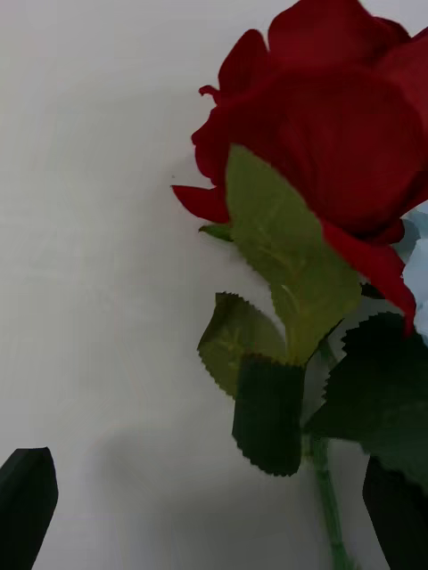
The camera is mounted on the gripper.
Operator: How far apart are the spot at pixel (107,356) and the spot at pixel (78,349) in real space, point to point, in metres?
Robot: 0.011 m
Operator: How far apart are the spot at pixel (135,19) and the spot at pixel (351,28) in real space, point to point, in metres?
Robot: 0.103 m
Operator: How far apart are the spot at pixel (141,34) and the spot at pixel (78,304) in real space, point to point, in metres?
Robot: 0.116 m
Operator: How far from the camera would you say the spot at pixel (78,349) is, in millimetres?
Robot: 137 mm
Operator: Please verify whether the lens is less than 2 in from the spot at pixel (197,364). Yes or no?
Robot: No
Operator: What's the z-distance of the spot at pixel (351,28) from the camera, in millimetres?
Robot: 85 mm
